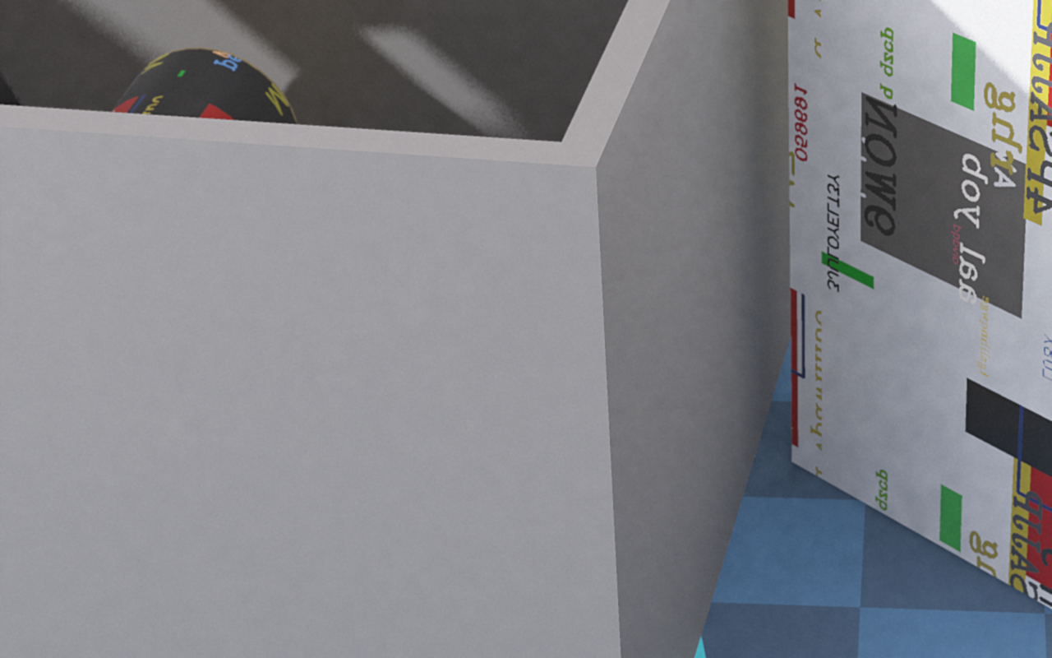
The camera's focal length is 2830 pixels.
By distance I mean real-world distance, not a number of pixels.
range the point at (521, 354) to the point at (771, 367) ... 215 mm
the point at (771, 367) rearward offset from the point at (478, 572) ... 173 mm
distance the point at (102, 423) to the point at (328, 461) ... 47 mm
